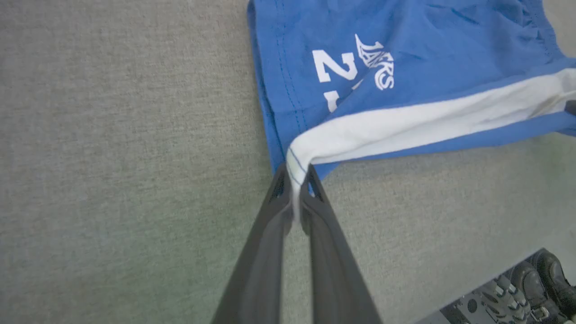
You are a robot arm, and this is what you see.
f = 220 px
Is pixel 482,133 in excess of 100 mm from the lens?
Yes.

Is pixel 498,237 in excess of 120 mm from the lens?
Yes.

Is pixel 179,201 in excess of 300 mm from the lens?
No.

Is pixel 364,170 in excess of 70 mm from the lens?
Yes.

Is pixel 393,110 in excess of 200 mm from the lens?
No.

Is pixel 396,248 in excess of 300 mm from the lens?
No.

